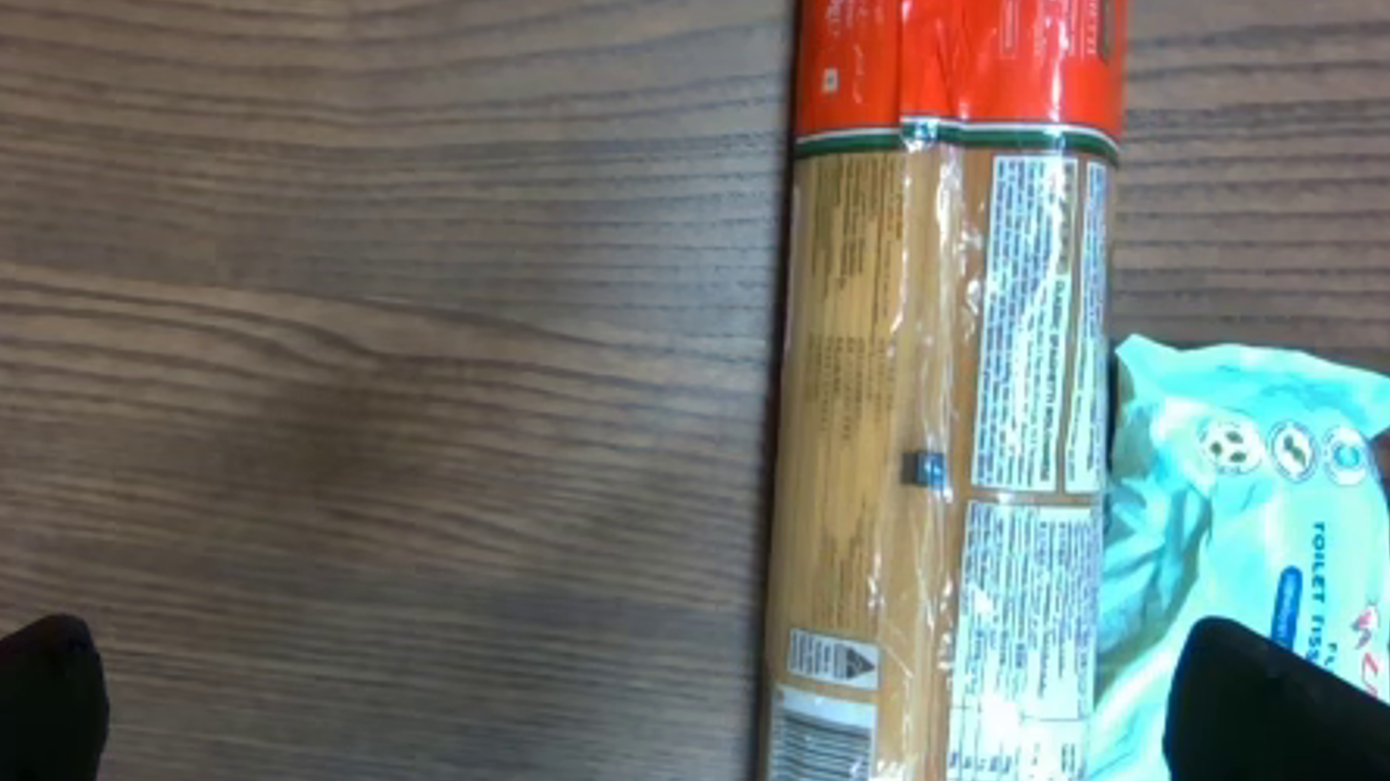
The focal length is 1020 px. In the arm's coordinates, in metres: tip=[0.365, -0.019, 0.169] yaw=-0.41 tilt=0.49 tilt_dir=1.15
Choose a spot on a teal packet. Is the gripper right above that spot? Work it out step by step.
Teal packet: pixel (1251, 523)
Spot straight below the gripper: (606, 467)
Offset right in the image ≈ 0.154 m
Offset up in the image ≈ -0.008 m
Image right, in the arm's axes = (cos(yaw), sin(yaw)) = (cos(-0.41), sin(-0.41)) = (0.917, -0.399)
Image up, in the arm's axes = (-sin(yaw), cos(yaw)) = (0.399, 0.917)
Move = offset right * image right + offset up * image up = 0.154 * (0.917, -0.399) + (-0.008) * (0.399, 0.917) = (0.138, -0.069) m
New position = tip + move = (0.365, -0.019) + (0.138, -0.069) = (0.503, -0.088) m
Distance to move = sqrt(0.138^2 + (-0.069)^2) = 0.154 m
Lined up (within 0.02 m)? 0.154 >= 0.02, so no
